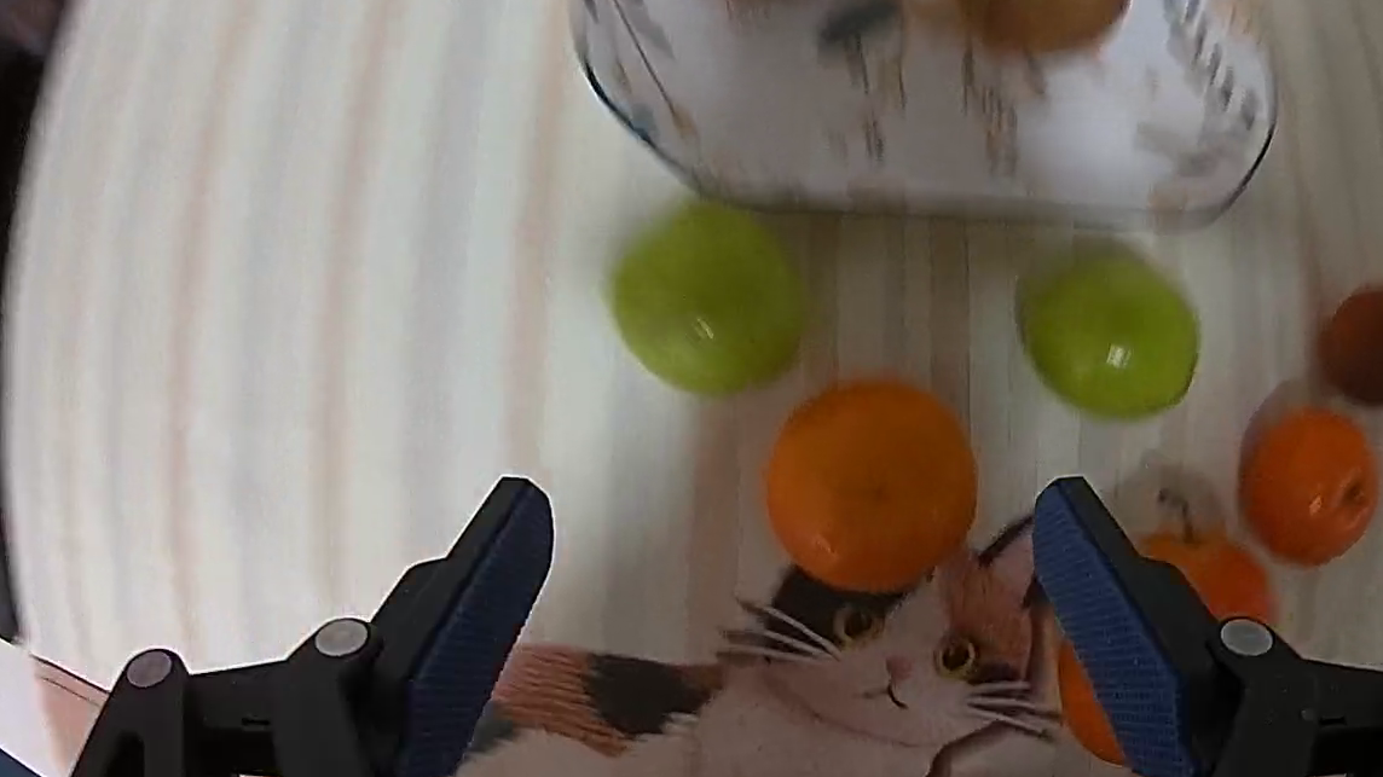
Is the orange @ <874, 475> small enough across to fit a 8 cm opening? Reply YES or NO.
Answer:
YES.
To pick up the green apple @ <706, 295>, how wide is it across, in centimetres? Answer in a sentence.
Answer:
A grasp on the green apple @ <706, 295> requires a jaw opening of about 5.3 cm.
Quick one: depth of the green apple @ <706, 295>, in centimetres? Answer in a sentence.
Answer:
The distance between the camera and the green apple @ <706, 295> comes out to 20.5 cm.
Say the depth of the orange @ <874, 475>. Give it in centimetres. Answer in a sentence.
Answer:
The distance between the lens and the orange @ <874, 475> is 20.1 cm.
